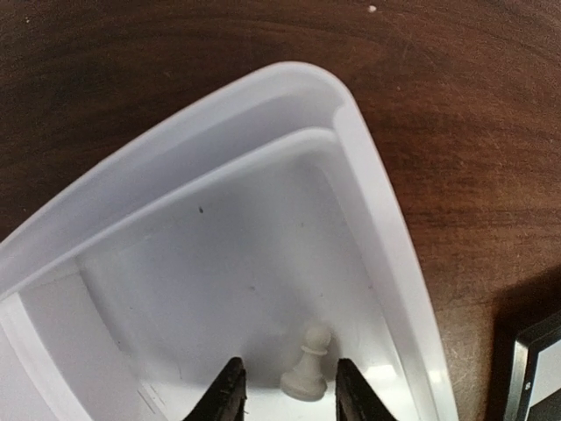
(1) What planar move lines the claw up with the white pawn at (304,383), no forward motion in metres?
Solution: 0.004 meters to the right; 0.001 meters down
